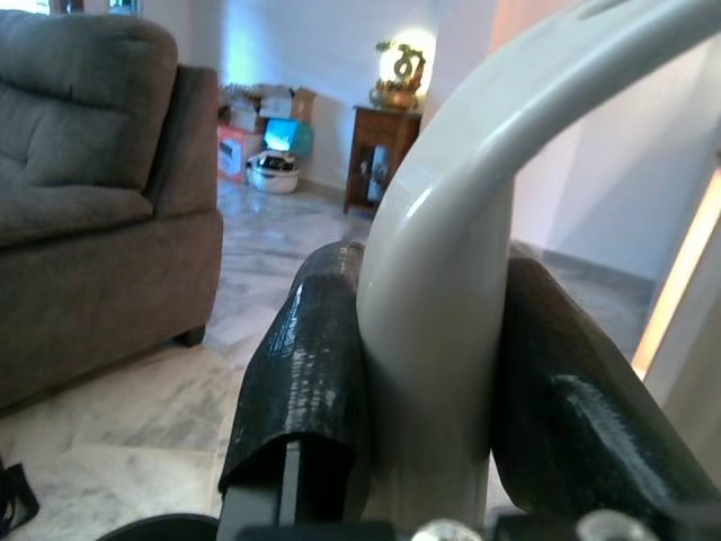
Relative to the camera, pixel (501, 461) sits at a depth of 3 in.
Looking at pixel (212, 392) and pixel (415, 454), what sits nearer the lens is pixel (415, 454).
Pixel (460, 468) appears at a camera distance of 3 in.
Comparing how far pixel (184, 475) and pixel (474, 443) are from the camera, the nearer is pixel (474, 443).
